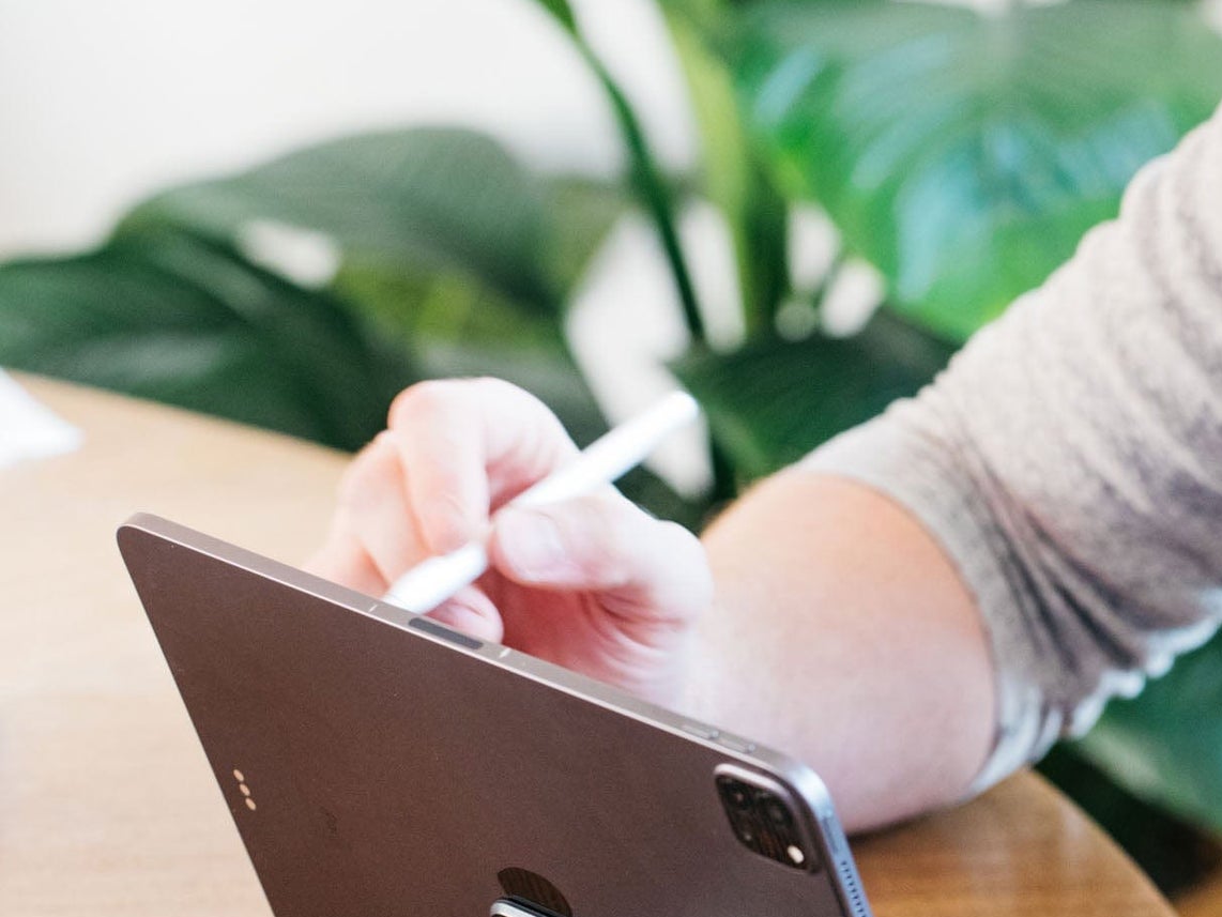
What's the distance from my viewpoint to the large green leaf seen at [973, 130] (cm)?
It's about 118.2cm away.

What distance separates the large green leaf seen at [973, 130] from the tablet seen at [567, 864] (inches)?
Looks like 21.4in.

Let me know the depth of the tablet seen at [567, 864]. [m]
0.723m or so.

